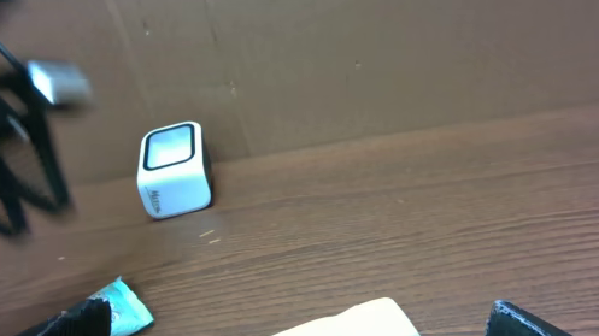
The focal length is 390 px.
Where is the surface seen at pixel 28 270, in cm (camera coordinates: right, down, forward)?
(-33.8, 12.8, 47.4)

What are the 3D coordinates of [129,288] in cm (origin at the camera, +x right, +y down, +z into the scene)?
(-17.7, 12.6, 40.0)

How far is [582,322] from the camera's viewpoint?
0.265m

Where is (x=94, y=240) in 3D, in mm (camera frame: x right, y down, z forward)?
(-271, 96, 508)

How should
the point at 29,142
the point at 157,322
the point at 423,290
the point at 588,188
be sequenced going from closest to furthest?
the point at 29,142 < the point at 423,290 < the point at 157,322 < the point at 588,188

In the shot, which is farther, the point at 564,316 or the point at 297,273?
the point at 297,273

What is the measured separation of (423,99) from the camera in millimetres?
581

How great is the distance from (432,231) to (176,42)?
443mm

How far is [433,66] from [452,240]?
0.290m

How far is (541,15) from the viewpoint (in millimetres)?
517

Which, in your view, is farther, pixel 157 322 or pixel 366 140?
pixel 366 140

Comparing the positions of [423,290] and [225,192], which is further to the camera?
[225,192]

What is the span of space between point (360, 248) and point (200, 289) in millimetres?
161

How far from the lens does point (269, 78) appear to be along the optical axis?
59.0cm

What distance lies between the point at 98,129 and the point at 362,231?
494 mm

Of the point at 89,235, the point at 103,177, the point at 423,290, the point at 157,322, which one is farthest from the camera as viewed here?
the point at 103,177

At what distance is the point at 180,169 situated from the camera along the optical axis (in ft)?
1.647

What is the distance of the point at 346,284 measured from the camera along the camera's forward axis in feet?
1.124

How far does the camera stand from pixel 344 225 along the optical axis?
1.382ft

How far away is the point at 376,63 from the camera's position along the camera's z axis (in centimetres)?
56.4

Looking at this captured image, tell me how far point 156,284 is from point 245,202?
6.20 inches

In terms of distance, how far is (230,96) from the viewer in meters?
0.608

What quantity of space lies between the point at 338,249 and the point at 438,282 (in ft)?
0.333
